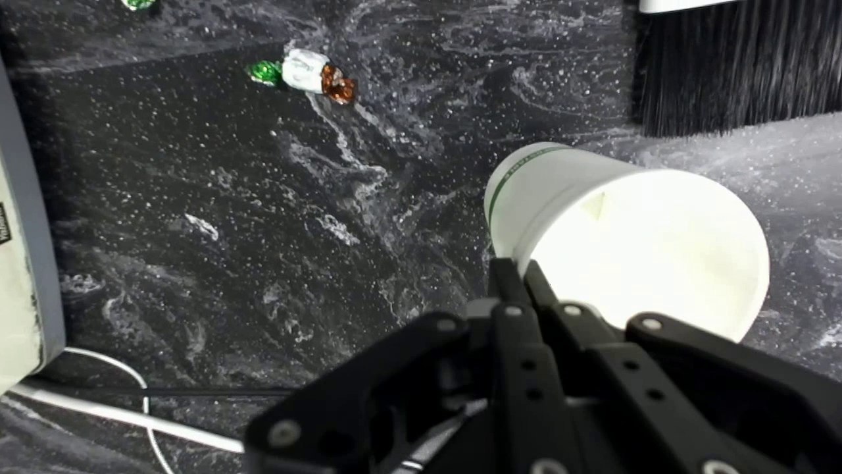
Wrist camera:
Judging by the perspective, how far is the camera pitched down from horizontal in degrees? around 65 degrees
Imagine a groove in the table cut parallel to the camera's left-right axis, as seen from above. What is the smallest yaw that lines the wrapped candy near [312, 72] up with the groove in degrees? around 13 degrees
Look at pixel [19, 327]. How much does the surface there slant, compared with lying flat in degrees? around 87 degrees
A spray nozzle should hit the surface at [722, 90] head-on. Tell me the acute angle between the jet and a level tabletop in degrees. around 87 degrees
